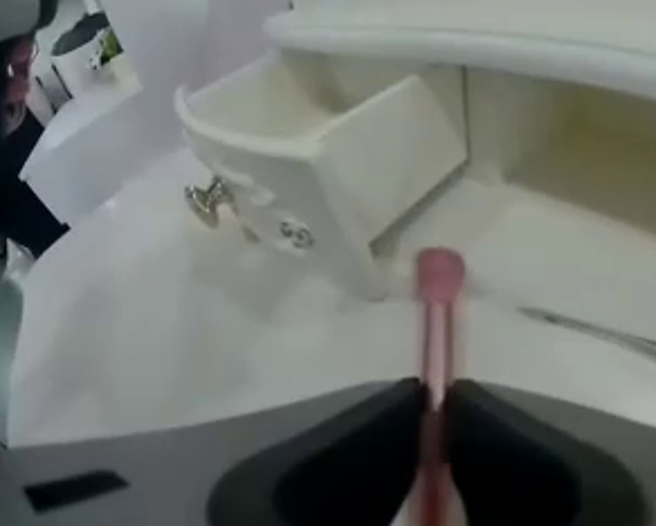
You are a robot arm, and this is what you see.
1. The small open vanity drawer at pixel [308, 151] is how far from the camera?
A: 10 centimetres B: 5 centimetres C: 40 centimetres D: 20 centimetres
A
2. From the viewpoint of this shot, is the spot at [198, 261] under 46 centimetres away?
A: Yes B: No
A
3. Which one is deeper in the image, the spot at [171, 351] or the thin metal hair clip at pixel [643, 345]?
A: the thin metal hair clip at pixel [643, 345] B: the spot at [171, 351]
B
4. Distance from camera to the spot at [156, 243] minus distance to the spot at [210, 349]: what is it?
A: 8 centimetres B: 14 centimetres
A
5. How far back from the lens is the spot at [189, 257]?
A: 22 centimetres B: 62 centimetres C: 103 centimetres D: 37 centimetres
A
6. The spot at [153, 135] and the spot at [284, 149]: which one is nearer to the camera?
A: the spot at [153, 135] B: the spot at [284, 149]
B
